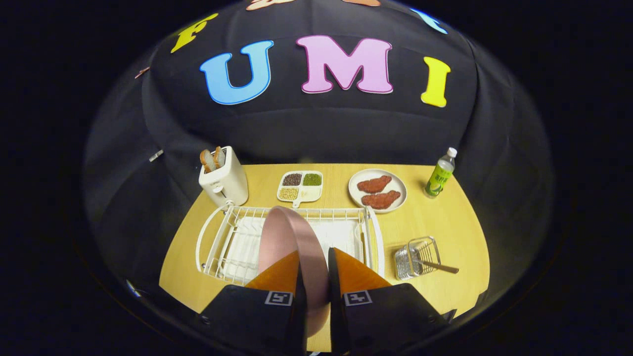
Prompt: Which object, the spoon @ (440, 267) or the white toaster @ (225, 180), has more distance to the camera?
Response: The white toaster

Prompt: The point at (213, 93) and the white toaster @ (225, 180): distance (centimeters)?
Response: Approximately 45.4 cm

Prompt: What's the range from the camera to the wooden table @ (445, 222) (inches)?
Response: Approximately 15.7 in

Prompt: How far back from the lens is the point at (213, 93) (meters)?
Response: Approximately 0.451 m

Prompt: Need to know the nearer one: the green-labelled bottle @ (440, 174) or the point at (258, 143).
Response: The green-labelled bottle @ (440, 174)

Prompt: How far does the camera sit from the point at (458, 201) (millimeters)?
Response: Approximately 447 mm

